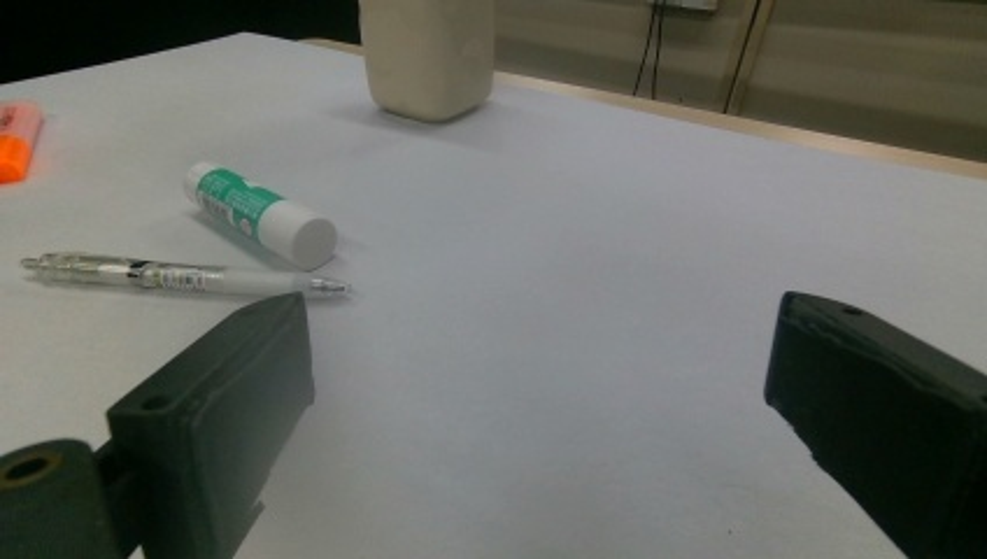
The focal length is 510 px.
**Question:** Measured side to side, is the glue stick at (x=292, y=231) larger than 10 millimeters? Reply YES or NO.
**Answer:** YES

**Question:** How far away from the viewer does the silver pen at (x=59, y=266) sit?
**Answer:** Maybe 22.0 centimeters.

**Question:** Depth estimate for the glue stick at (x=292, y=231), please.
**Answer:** 22.0 centimeters from the camera.

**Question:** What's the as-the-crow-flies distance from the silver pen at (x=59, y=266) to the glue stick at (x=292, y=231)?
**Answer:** Just about 10.4 centimeters.

